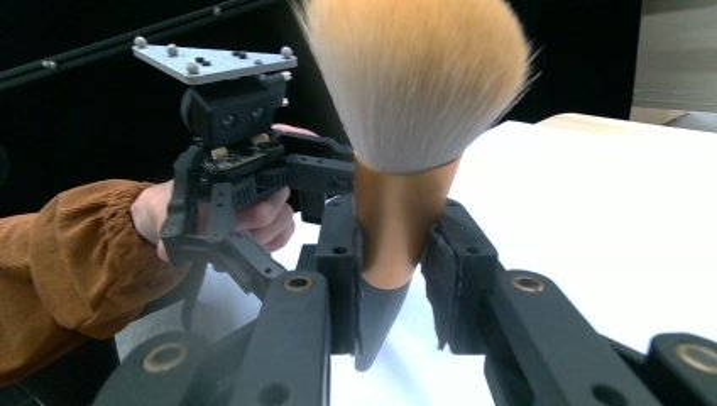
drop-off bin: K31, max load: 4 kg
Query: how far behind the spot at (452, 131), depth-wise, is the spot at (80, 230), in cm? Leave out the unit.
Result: 20.1
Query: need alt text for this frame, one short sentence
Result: A gripper holds a fluffy makeup brush upright above a white table.
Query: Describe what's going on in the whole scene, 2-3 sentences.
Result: Dark gripper jaws in the foreground hold a makeup brush with its bristles pointing up. On the left, a person's hand holds a second gripper device with a flat plate of small round markers on top. Behind them are a white tabletop and a dark backdrop.
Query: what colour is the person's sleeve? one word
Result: Brown
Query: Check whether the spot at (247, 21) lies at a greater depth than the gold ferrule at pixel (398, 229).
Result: yes
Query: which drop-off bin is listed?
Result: The drop-off bin is K31.
